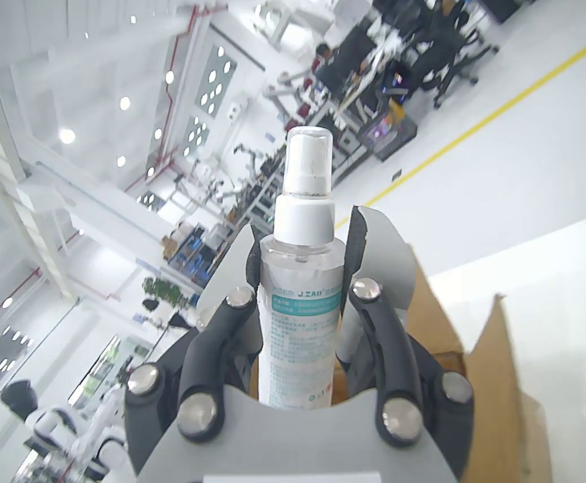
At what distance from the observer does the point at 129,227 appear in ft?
19.348

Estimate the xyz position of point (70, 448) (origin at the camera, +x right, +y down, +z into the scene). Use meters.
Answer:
(-1.294, 1.207, 1.552)

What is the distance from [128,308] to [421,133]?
714.6cm

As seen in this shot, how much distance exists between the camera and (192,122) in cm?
677.1

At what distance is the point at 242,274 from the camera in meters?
0.103

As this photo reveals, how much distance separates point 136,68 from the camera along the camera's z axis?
4700 millimetres

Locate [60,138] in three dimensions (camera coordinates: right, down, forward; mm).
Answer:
(-3866, -1695, 4427)

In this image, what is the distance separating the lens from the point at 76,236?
6453mm

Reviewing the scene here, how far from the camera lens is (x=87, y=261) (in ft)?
21.582

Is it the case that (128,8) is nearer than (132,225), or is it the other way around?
(128,8)

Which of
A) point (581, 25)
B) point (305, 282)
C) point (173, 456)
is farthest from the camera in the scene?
point (581, 25)

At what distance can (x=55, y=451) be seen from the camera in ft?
5.014

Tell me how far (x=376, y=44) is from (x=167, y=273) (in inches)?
221.01

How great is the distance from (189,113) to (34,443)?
6.824m

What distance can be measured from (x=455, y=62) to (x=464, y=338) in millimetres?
3137

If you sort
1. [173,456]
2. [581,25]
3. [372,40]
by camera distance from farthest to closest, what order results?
[372,40] > [581,25] > [173,456]

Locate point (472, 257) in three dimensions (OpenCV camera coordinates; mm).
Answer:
(854, 81, 1241)

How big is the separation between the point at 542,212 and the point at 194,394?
147.7cm

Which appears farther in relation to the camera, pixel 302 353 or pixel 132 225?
pixel 132 225

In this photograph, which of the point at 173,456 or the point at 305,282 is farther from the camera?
the point at 305,282

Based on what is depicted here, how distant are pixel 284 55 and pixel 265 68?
0.500 metres

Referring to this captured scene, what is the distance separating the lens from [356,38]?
284.0 centimetres

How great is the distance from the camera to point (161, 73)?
5.278 metres
